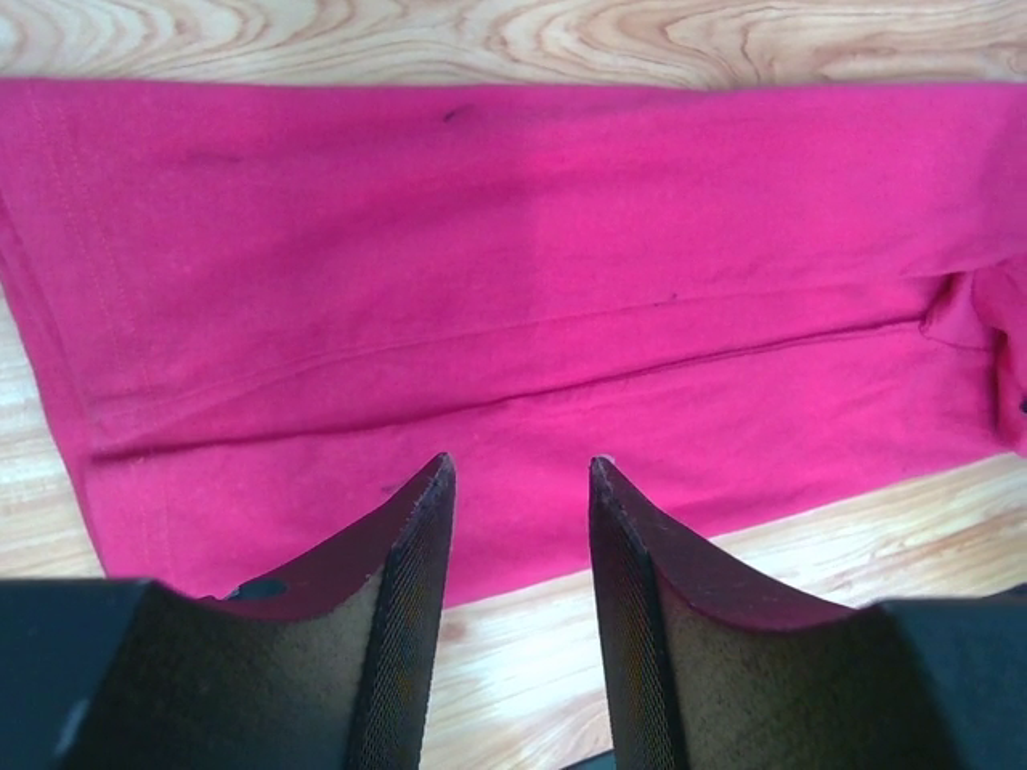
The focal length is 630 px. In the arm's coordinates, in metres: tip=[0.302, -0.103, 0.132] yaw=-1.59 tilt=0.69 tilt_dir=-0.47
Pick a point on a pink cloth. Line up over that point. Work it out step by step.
Pink cloth: pixel (283, 295)
Where the gripper would land: (424, 369)
Offset right in the picture ≈ -0.052 m
Offset up in the picture ≈ 0.032 m
Picture right, in the arm's axes = (cos(yaw), sin(yaw)) = (cos(-1.59), sin(-1.59)) = (-0.019, -1.000)
Picture up, in the arm's axes = (-sin(yaw), cos(yaw)) = (1.000, -0.019)
Move = offset right × picture right + offset up × picture up = -0.052 × (-0.019, -1.000) + 0.032 × (1.000, -0.019) = (0.033, 0.051) m
Target = tip + move = (0.302, -0.103) + (0.033, 0.051) = (0.335, -0.052) m
Distance to move = √(0.033² + 0.051²) = 0.061 m
Lined up already (within 0.02 m)? 0.061 ≥ 0.02, so no
